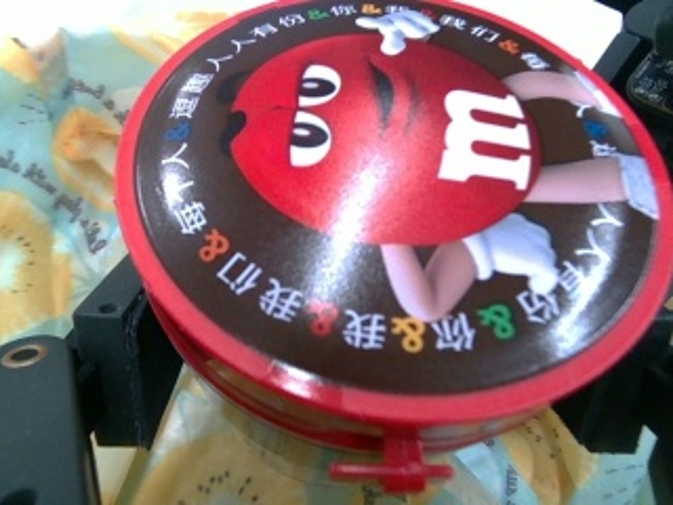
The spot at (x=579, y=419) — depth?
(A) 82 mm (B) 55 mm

A

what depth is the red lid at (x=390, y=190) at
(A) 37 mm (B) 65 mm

B

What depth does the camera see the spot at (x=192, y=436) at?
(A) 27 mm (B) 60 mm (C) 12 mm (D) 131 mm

D

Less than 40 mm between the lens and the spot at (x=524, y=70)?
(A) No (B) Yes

A

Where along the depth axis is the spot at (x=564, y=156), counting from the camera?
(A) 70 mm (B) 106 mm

A

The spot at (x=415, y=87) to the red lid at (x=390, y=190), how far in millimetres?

21 mm

